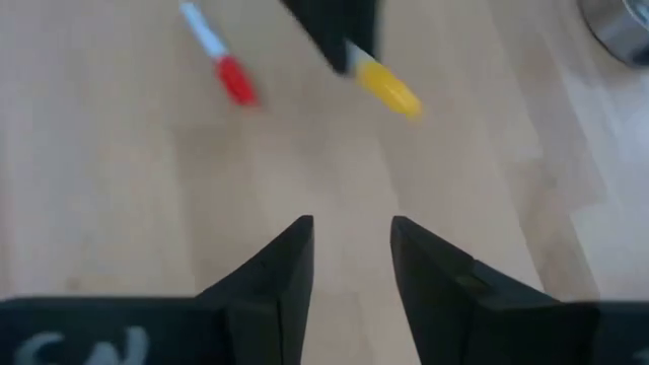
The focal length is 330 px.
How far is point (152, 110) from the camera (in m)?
0.216
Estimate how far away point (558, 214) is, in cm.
26.5
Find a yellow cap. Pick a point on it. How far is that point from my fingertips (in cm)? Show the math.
Where the fingertips would meet: at (355, 238), depth ≈ 10.9 cm
Yellow cap: at (385, 86), depth ≈ 14.0 cm
Forward = object depth - fingertip depth = 14.0 - 10.9 = 3.1 cm
Right of the fingertips ≈ 1.6 cm
Down from the fingertips ≈ -5.9 cm
Straight-line distance = √(forward² + right² + down²) = √(3.1² + 1.6² + (-5.9)²) = 6.9 cm
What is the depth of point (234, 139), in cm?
22.3
